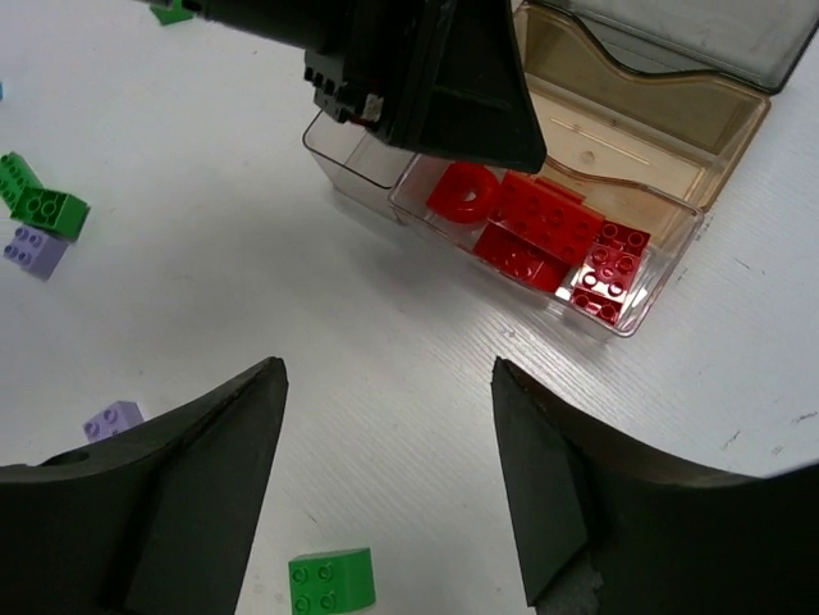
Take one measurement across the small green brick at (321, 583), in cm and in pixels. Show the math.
Actual size ≈ 4.9 cm
Edges: (291, 587), (372, 579)
Size in pixels = √((372 − 291)² + (587 − 579)²) = 81 px
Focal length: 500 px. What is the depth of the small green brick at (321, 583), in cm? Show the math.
Distance = focal length × actual size / size in pixels = 500 × 4.9 / 81 = 30.2 cm
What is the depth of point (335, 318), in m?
0.357
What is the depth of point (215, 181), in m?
0.403
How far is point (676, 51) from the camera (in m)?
0.358
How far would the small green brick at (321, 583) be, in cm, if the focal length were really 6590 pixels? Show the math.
Distance = focal length × actual size / size in pixels = 6590 × 4.9 / 81 = 398.7 cm
